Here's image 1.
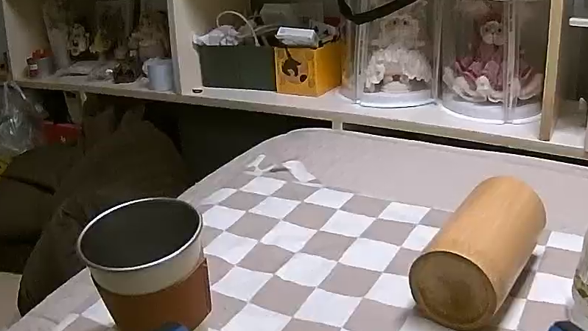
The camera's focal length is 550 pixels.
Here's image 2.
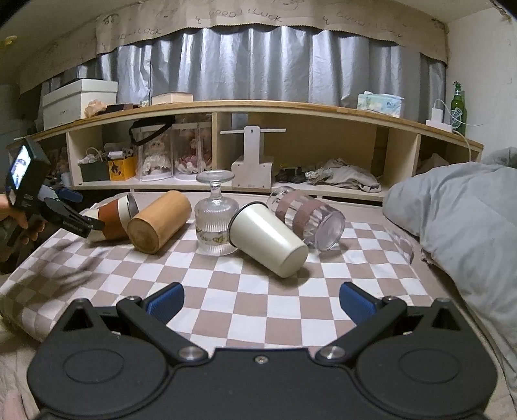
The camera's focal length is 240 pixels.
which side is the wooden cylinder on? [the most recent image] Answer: left
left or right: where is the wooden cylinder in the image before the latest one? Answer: right
